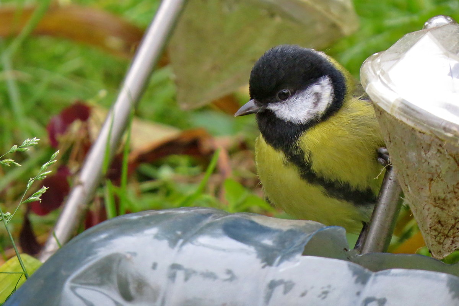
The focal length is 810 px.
The camera is separated from the great tit bird by twenty-nine centimetres.
From where the picture was taken, the spot at [186, 87] is about forty-one centimetres away.
In terms of distance to the camera, between the spot at [373, 174] and the spot at [197, 9] the larger belongs to the spot at [197, 9].
Relative to the camera, the spot at [285, 140] sits at a depth of thirty centimetres.
